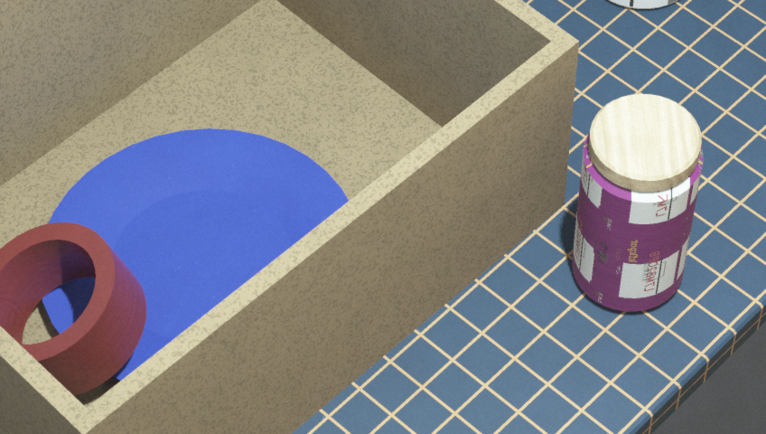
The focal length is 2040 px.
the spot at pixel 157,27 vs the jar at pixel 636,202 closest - The jar at pixel 636,202.
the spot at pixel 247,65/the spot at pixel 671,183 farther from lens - The spot at pixel 247,65.
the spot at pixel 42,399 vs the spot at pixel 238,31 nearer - The spot at pixel 42,399.
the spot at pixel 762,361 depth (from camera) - 2.4 meters.
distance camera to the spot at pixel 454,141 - 1.2 meters.
